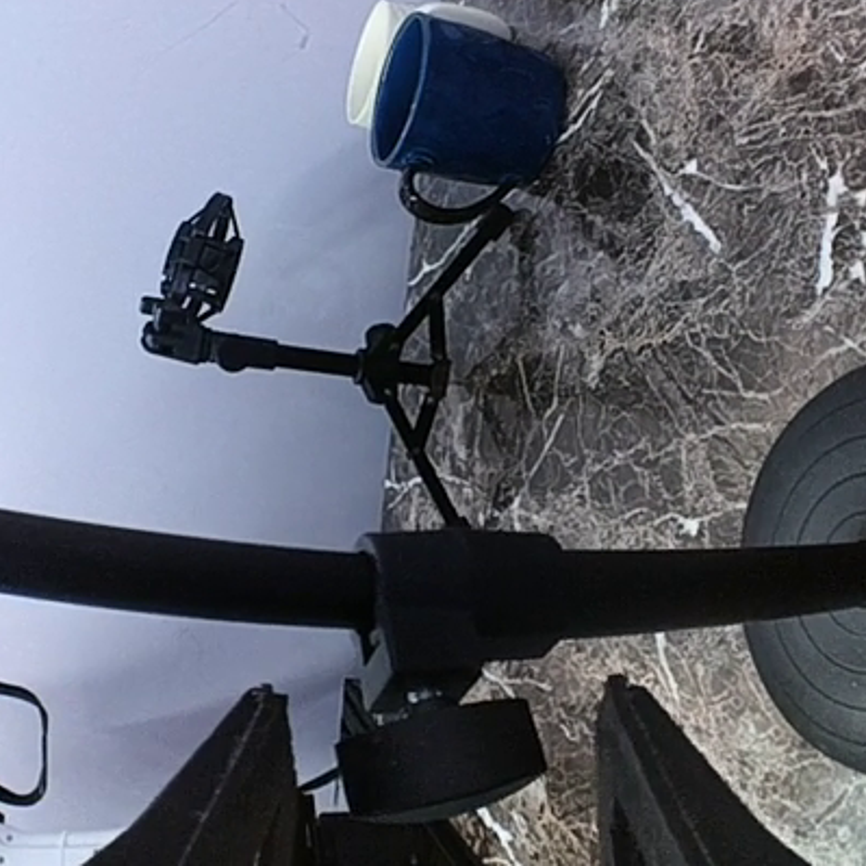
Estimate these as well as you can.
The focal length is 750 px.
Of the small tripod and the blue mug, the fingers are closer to the blue mug.
